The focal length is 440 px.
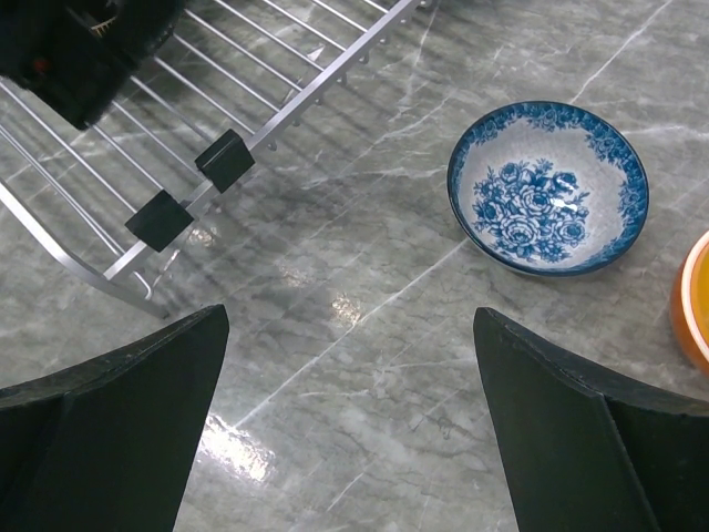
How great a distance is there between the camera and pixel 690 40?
0.355 metres

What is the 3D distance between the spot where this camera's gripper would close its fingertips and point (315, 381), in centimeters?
15.7

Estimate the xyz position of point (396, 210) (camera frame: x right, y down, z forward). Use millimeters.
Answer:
(25, -40, 327)

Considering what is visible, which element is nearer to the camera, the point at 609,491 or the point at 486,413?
the point at 609,491

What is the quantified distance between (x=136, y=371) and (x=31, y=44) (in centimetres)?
19.8

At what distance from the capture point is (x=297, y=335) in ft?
0.993

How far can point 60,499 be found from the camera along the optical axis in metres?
0.072

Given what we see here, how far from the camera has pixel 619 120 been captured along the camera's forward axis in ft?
1.105

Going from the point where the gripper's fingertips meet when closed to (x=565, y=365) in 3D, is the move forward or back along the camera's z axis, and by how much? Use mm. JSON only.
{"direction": "back", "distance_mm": 56}

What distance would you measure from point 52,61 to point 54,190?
0.178 metres

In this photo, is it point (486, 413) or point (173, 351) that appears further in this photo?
point (486, 413)

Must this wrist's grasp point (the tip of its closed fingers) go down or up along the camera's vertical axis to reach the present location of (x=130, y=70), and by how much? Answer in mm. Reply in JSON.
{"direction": "up", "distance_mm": 118}

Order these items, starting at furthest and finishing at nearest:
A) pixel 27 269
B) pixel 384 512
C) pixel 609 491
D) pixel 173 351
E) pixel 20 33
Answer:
pixel 27 269
pixel 384 512
pixel 20 33
pixel 173 351
pixel 609 491

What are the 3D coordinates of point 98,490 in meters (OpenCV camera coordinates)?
(-0.049, 0.042, 0.080)

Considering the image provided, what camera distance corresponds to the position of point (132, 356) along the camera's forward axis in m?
0.098

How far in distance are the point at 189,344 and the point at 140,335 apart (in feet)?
0.733

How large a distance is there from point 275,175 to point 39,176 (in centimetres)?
20.3

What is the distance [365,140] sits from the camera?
13.70 inches

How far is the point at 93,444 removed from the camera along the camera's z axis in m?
0.078

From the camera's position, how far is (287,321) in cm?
30.6

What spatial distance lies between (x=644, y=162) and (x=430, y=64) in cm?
18.4

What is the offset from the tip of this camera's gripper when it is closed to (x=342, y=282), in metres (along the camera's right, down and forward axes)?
(-0.009, -0.005, 0.163)

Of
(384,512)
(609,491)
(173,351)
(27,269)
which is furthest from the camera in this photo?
(27,269)

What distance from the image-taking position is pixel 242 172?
10.86 inches

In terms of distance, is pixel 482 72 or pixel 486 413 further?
pixel 482 72

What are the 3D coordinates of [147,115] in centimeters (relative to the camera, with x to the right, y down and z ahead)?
(-18.5, -12.7, 37.3)

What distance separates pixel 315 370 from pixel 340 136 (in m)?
0.184
